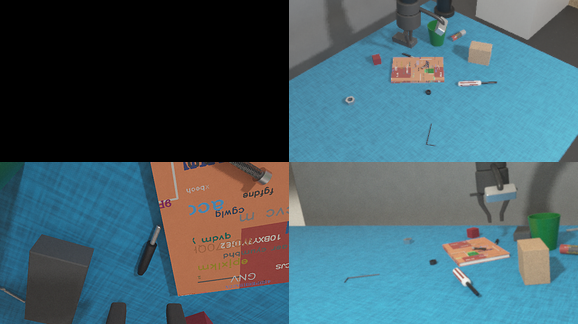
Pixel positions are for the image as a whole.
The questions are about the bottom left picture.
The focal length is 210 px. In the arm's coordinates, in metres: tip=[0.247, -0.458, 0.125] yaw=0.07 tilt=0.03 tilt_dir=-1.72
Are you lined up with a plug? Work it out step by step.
Plug: pixel (148, 252)
Where the gripper would land: (147, 247)
Gap right in the image ≈ 0.002 m
Gap up in the image ≈ -0.003 m
Image right, in the arm's axes = (cos(yaw), sin(yaw)) = (cos(0.07), sin(0.07)) = (0.998, 0.070)
Image up, in the arm's axes = (-sin(yaw), cos(yaw)) = (-0.070, 0.998)
Move = gap right × image right + gap up × image up = 0.002 × (0.998, 0.070) + (-0.003) × (-0.070, 0.998) = (0.002, -0.003) m
New position = tip + move = (0.247, -0.458) + (0.002, -0.003) = (0.249, -0.461) m
Distance to move = √(0.002² + (-0.003)²) = 0.004 m
Lined up (within 0.02 m)? 0.004 < 0.02, so yes
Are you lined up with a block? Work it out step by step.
Block: pixel (56, 280)
Where the gripper would land: (147, 247)
Gap right in the image ≈ -0.071 m
Gap up in the image ≈ -0.022 m
Image right, in the arm's axes = (cos(yaw), sin(yaw)) = (cos(0.07), sin(0.07)) = (0.998, 0.070)
Image up, in the arm's axes = (-sin(yaw), cos(yaw)) = (-0.070, 0.998)
Move = gap right × image right + gap up × image up = -0.071 × (0.998, 0.070) + (-0.022) × (-0.070, 0.998) = (-0.069, -0.027) m
New position = tip + move = (0.247, -0.458) + (-0.069, -0.027) = (0.178, -0.485) m
Distance to move = √((-0.069)² + (-0.027)²) = 0.074 m
Lined up (within 0.02 m)? 0.074 ≥ 0.02, so no
